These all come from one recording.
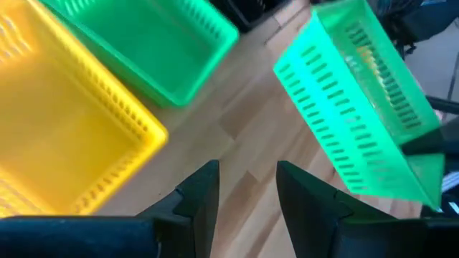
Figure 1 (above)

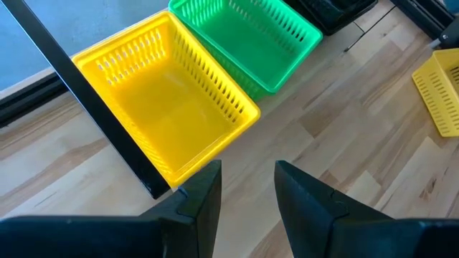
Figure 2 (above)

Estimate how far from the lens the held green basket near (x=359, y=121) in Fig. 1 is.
172 millimeters.
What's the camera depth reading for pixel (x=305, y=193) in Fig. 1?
76 millimeters.
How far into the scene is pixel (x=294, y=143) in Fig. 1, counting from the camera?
401 millimeters.
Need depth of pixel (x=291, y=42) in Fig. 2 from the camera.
321 millimeters.
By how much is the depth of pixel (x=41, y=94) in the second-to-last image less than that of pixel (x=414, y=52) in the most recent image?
261 millimeters.
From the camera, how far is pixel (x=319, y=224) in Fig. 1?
68 millimeters.
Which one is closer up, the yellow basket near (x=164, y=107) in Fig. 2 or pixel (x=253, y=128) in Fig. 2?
The yellow basket near (x=164, y=107) in Fig. 2.
